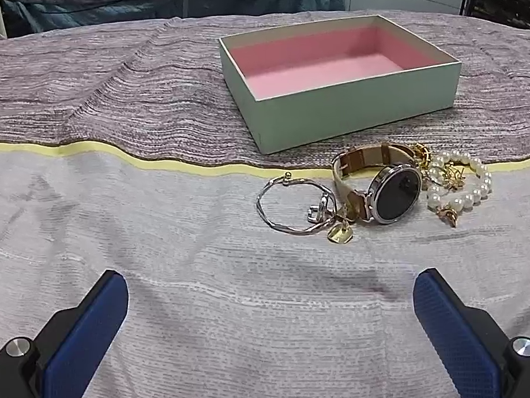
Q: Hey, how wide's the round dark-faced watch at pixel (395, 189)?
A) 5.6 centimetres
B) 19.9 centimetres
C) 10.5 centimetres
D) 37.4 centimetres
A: A
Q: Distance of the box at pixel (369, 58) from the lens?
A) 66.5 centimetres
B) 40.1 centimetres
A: B
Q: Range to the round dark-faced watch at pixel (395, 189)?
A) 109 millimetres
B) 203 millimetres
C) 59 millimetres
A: B
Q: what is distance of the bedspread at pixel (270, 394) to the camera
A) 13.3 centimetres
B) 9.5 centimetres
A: A
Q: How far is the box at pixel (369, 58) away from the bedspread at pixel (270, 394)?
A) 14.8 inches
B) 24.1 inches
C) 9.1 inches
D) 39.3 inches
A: A
